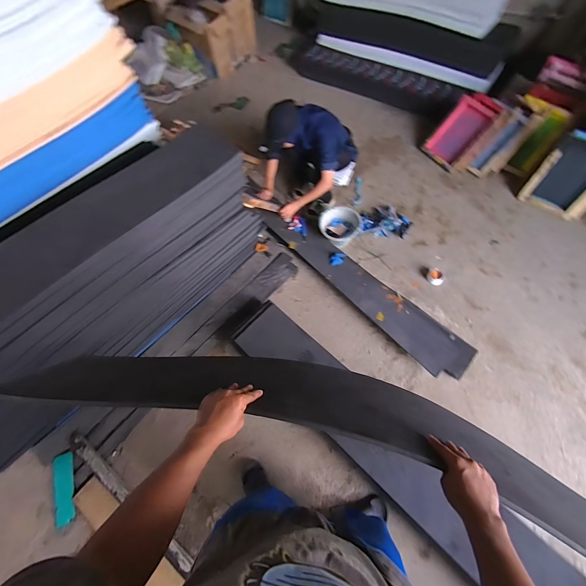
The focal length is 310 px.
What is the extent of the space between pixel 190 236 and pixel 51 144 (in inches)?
24.51

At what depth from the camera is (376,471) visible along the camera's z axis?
1245 millimetres

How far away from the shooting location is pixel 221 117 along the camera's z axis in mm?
2437

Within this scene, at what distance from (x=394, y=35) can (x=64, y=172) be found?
2.27 meters

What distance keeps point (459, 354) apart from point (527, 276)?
682 millimetres

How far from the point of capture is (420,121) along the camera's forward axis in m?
2.22

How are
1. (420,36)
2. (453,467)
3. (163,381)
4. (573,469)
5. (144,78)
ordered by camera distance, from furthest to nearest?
1. (144,78)
2. (420,36)
3. (573,469)
4. (163,381)
5. (453,467)

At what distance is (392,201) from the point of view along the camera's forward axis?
6.533ft

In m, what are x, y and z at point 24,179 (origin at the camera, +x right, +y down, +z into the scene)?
(-1.068, -0.451, 1.222)

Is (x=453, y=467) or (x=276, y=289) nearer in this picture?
(x=453, y=467)

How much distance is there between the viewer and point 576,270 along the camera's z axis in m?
1.68

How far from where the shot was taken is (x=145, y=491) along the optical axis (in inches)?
17.86

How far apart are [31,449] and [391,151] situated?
8.550 feet

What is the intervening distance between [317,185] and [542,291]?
1339mm

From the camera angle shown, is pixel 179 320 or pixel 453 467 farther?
pixel 179 320

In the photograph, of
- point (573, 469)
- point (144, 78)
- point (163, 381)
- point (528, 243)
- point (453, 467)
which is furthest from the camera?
point (144, 78)

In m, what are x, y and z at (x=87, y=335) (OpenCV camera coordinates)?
(-0.856, 0.178, 1.281)

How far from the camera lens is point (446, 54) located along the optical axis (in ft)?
6.62

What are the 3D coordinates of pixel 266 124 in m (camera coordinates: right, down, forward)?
(-0.127, -0.818, 1.490)

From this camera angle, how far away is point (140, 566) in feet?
1.30

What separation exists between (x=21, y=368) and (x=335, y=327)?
1.33 metres

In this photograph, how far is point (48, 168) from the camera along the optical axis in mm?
1263

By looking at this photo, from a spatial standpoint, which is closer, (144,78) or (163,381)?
(163,381)
